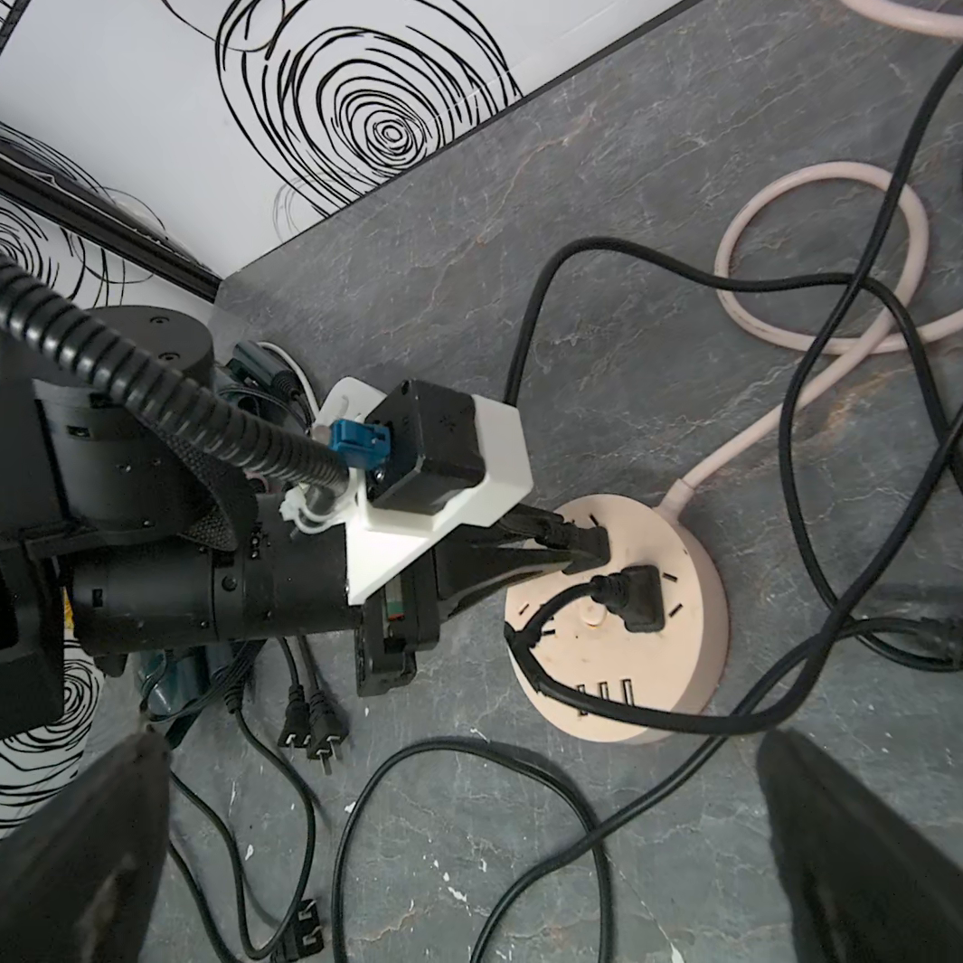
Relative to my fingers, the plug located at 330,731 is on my left.
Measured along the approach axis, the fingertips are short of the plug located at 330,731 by 0.217 m.
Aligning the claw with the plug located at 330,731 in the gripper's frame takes 0.094 m to the left and 0.273 m down.
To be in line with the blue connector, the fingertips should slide 0.033 m to the left.
